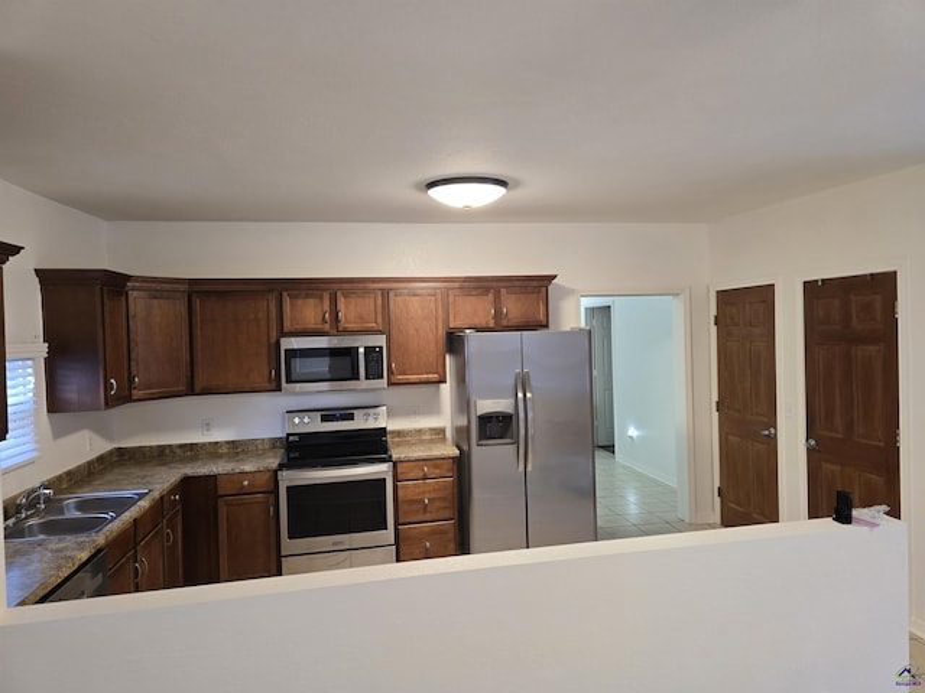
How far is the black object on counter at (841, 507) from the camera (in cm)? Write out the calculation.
Edge pixels: (845, 490), (842, 524)
Physical size ≈ 11.0 cm
Apparent size = √((845 − 842)² + (524 − 490)²) = 34 px
Focal length ≈ 600 px
Depth = focal length × physical size / apparent size = 600 × 11.0 / 34 = 194.1 cm
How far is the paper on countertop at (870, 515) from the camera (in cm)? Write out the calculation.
Edge pixels: (852, 523), (893, 518)
Physical size ≈ 13.5 cm
Apparent size = √((893 − 852)² + (523 − 518)²) = 41 px
Depth = focal length × physical size / apparent size = 600 × 13.5 / 41 = 197.6 cm
